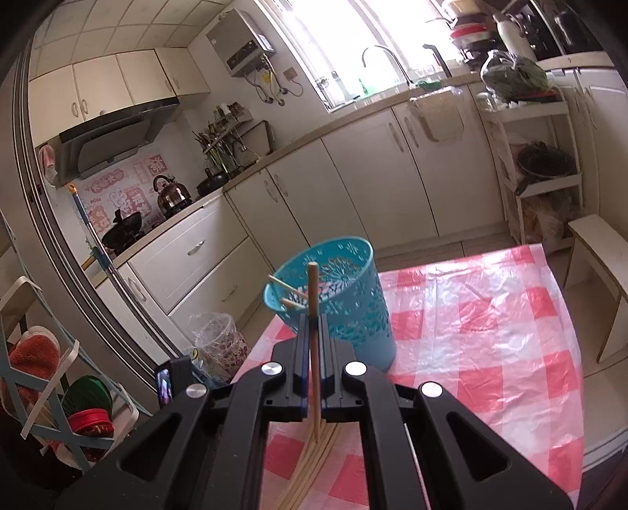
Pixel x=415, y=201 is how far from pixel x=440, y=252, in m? 0.298 m.
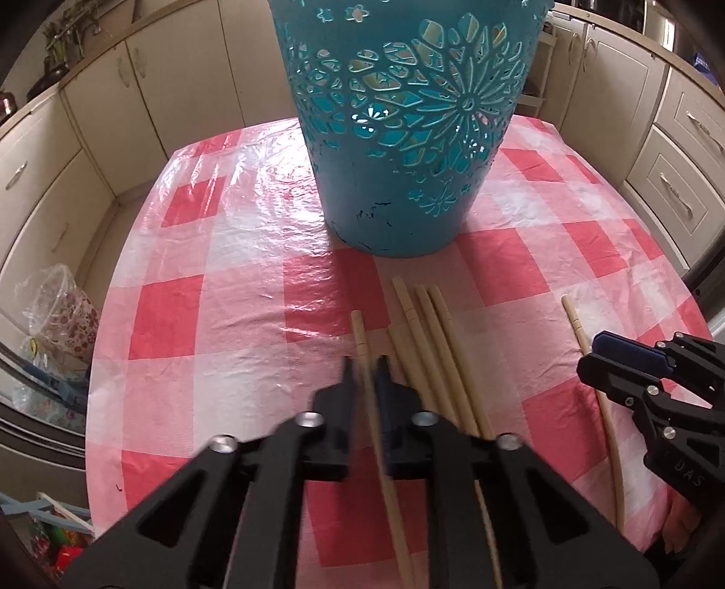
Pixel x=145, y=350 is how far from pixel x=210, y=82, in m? 1.029 m.
